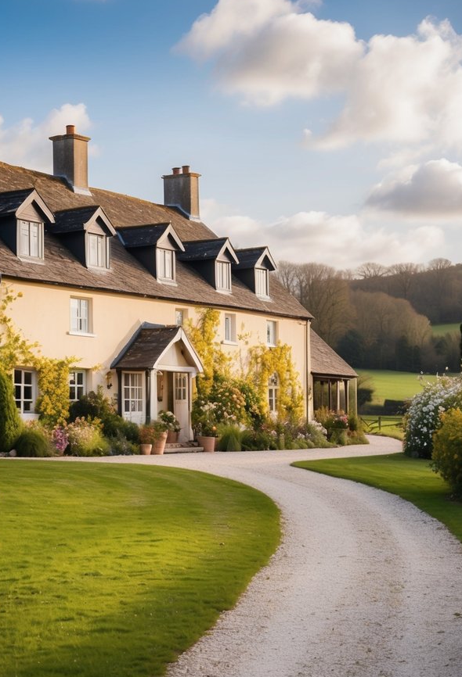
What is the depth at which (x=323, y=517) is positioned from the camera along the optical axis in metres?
14.2

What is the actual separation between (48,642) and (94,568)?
9.57 ft

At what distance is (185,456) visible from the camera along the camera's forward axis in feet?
82.5

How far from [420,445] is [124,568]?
57.6 feet

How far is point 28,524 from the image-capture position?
12610mm

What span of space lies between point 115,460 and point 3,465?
433cm

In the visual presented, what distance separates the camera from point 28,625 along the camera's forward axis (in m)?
7.56

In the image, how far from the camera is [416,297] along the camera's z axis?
6638 centimetres

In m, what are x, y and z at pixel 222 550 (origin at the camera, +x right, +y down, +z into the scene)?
(-0.11, 2.84, 11.34)

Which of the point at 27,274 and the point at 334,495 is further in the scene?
the point at 27,274

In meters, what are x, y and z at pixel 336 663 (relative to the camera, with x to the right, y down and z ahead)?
(0.82, 2.53, 6.59)

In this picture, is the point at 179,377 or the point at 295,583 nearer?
the point at 295,583

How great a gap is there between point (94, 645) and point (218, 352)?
25014 mm

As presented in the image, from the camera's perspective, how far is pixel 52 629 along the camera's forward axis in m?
7.46

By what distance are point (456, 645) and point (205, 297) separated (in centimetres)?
2537

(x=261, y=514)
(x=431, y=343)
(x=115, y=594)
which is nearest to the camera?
(x=115, y=594)

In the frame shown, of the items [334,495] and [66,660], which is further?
[334,495]

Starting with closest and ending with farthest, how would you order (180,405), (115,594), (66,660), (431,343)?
(66,660), (115,594), (180,405), (431,343)

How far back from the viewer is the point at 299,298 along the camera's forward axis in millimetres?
60169

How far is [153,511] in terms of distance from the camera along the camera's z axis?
47.2ft

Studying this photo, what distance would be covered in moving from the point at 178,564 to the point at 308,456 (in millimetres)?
16216

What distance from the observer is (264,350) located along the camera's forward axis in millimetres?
34576

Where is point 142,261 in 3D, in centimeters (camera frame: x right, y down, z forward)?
(-318, -278, 3076)
